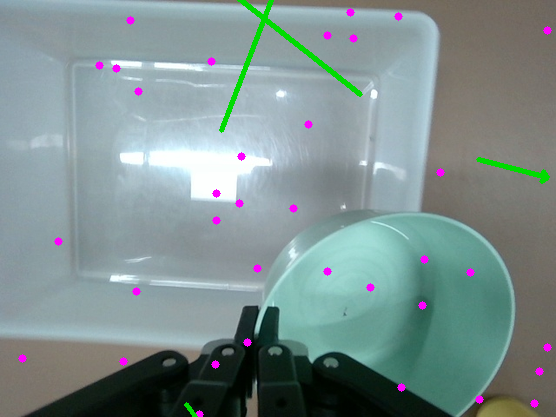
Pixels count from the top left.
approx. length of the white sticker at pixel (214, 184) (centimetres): 5
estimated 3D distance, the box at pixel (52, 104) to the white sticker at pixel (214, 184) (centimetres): 16
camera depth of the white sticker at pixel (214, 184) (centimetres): 33
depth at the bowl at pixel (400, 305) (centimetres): 20
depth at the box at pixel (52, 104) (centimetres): 30
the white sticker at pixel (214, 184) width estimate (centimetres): 3
